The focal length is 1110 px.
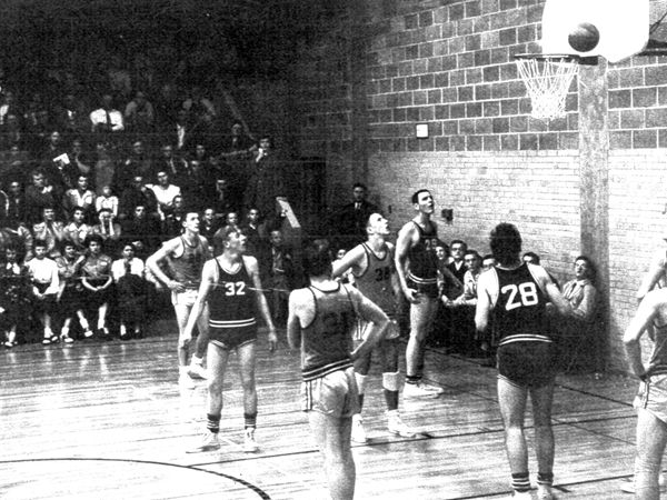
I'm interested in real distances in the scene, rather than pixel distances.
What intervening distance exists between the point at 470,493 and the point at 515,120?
7707 millimetres

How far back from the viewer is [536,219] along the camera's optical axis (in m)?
14.5

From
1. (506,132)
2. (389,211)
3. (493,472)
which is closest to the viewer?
(493,472)

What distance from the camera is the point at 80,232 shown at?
16624mm

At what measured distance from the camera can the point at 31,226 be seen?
1682cm

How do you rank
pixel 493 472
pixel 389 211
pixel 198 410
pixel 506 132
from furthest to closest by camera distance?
pixel 389 211 → pixel 506 132 → pixel 198 410 → pixel 493 472

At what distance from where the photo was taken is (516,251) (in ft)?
24.3

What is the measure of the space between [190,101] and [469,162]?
6.54m

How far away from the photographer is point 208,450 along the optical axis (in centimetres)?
953

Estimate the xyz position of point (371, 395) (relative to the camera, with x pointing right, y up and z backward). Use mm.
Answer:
(418, -1581, -12092)

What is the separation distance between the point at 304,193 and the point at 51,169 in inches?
179

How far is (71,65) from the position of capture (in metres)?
20.6

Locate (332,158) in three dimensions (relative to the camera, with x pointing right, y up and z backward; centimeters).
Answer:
(-1, 165, -1992)

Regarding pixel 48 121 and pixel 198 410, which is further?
pixel 48 121

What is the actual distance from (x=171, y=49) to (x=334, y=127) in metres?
3.65

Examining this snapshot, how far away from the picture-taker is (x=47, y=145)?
61.3 feet

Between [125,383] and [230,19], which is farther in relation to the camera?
[230,19]

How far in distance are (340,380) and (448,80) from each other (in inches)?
400

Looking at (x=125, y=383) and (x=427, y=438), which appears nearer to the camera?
(x=427, y=438)

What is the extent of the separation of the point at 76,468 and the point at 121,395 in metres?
3.24

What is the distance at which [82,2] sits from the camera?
21.1m

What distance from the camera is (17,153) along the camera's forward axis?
1809 cm

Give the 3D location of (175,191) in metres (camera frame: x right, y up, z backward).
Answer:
(-2.59, 0.95, -18.11)
